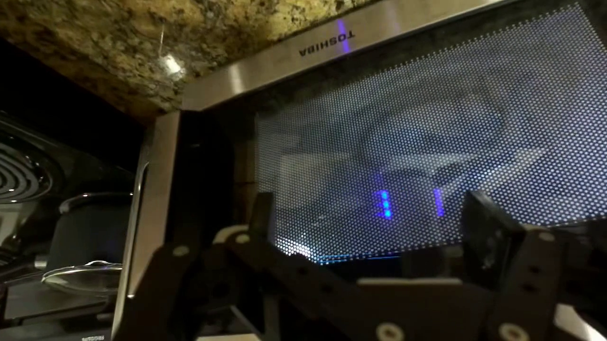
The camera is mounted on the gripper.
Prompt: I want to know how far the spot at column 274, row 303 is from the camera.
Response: Depth: 9.4 centimeters.

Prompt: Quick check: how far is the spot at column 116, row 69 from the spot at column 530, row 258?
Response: The distance is about 38.5 centimeters.

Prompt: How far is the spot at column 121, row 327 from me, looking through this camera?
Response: 7.8 centimeters from the camera.

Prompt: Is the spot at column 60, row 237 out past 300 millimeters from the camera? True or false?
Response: True.

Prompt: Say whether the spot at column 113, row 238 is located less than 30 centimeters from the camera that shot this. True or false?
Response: False.

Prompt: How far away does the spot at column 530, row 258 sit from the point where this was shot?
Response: The depth is 9.9 centimeters.

